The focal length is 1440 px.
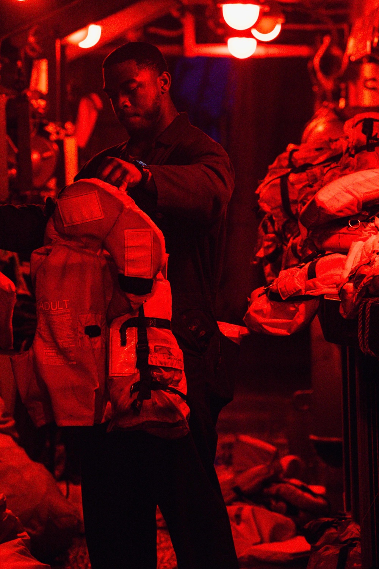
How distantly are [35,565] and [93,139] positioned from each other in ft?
31.5

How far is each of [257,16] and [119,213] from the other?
7.20 m

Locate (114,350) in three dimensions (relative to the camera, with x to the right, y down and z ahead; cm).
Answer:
(-20, 18, 392)

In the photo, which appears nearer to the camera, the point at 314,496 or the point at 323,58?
the point at 314,496

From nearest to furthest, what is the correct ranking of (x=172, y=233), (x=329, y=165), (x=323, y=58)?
(x=172, y=233), (x=329, y=165), (x=323, y=58)

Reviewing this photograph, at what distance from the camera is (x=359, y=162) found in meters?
5.52

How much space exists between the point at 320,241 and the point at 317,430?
16.0 feet

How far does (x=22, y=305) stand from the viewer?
7.72 metres

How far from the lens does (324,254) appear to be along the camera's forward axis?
5156 mm

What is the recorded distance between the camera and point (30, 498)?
6.43m

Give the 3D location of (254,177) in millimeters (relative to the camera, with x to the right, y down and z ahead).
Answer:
(710, -1176, 15789)

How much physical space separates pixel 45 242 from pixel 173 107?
38.7 inches

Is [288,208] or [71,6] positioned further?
[71,6]

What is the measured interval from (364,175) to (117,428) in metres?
1.57

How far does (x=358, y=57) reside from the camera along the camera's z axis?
900cm

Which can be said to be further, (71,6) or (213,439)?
(71,6)

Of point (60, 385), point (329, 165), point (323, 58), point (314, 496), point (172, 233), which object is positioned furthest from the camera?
point (323, 58)

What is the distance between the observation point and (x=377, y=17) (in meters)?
8.33

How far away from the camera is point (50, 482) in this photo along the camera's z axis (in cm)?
680

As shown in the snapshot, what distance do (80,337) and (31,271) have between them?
0.32m

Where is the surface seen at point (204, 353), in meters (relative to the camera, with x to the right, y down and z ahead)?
(0.05, 0.22, 4.66)

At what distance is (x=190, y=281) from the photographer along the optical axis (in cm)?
467

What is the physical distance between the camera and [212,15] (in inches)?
497
